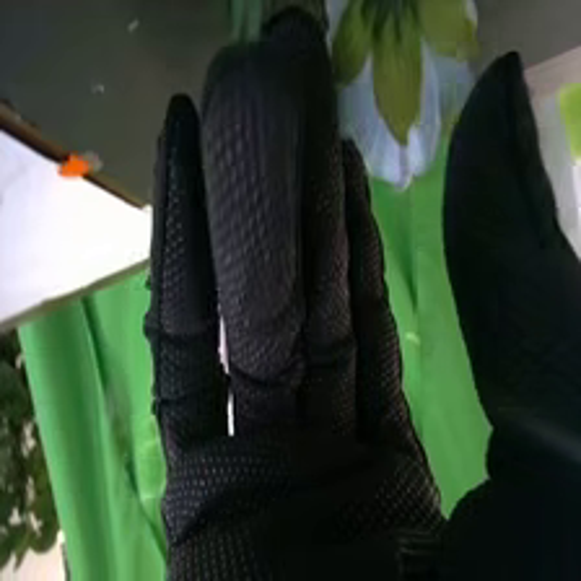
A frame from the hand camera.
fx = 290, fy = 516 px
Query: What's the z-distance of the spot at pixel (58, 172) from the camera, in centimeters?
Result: Approximately 14 centimeters
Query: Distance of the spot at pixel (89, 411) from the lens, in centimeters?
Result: Approximately 116 centimeters
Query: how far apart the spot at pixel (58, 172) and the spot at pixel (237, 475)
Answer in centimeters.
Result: Approximately 13 centimeters
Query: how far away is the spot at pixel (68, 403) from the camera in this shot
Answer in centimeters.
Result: Approximately 111 centimeters
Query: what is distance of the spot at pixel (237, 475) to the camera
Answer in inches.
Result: Approximately 3 inches
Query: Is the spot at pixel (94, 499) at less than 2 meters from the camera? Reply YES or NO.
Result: YES
